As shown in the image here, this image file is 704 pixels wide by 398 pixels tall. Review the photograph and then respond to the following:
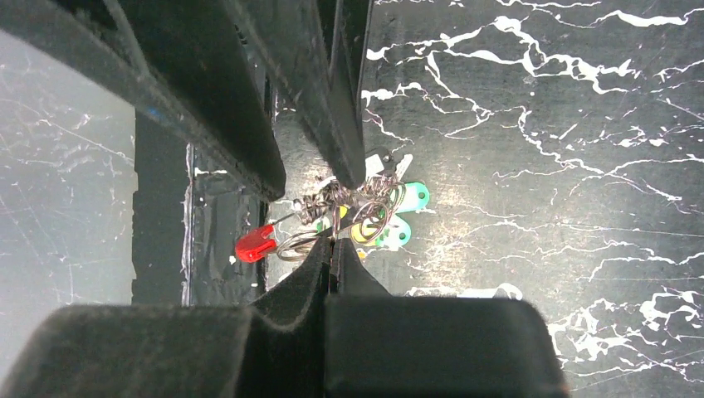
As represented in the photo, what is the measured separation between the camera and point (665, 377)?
0.937 ft

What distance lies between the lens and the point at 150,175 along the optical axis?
1.046 ft

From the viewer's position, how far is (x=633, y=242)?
0.924 ft

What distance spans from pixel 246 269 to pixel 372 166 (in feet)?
0.472

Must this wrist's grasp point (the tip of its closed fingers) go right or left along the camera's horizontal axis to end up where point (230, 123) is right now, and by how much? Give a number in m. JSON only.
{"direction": "left", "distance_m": 0.027}

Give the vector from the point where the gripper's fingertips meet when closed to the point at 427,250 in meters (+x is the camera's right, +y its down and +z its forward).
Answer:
(0.070, 0.022, 0.150)

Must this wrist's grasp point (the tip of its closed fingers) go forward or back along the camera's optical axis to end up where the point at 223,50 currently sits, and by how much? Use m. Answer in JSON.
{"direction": "back", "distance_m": 0.045}

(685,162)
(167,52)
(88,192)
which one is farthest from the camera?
(88,192)

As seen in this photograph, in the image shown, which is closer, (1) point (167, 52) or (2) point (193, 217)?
(1) point (167, 52)

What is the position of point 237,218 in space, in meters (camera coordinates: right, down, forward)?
(-0.102, 0.014, 0.317)

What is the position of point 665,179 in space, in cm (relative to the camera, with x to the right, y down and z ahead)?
(24.3, -1.8, 27.6)

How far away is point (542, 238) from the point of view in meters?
0.289

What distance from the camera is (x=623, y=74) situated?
0.274m

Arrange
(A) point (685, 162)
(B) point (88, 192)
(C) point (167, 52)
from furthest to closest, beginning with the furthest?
1. (B) point (88, 192)
2. (A) point (685, 162)
3. (C) point (167, 52)

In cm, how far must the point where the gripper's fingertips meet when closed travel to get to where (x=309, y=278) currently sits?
5.3

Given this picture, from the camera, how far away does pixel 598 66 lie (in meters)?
0.276

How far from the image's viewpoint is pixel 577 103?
0.279 meters

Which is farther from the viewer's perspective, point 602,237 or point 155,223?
point 155,223

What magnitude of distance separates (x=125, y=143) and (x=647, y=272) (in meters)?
0.452

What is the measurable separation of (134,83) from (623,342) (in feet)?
1.202

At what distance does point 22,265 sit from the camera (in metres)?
0.341

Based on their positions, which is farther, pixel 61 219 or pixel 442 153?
pixel 61 219

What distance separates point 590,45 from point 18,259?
53.8cm

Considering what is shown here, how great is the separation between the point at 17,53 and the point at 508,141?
0.443 metres

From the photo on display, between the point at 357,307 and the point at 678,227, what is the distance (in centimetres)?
35.2

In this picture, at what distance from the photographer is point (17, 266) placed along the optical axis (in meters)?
0.341

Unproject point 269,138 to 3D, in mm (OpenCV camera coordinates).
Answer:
(-28, -22, 122)
